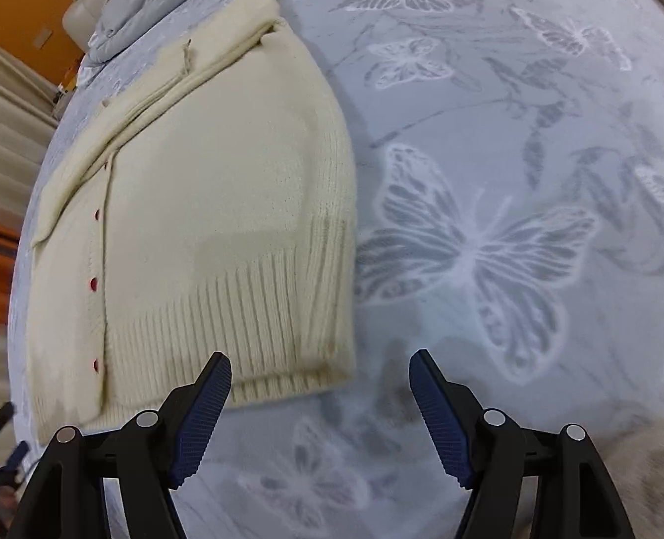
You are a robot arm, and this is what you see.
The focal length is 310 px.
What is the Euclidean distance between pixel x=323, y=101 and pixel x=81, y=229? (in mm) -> 297 mm.
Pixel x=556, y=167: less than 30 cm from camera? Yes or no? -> Yes.
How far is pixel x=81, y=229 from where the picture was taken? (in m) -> 0.260 m.
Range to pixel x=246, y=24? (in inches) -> 10.4 in.
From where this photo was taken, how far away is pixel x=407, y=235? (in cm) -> 15.0 cm.
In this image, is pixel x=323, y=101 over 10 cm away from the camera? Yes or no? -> Yes.
